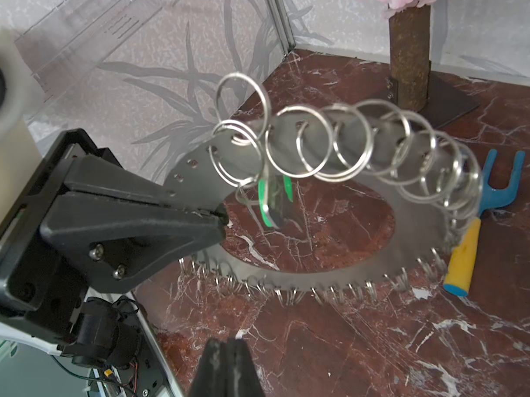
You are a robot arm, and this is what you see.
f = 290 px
Q: Give me the fingertip distance to the matt yellow handle. Report lengths in cm.
A: 40.9
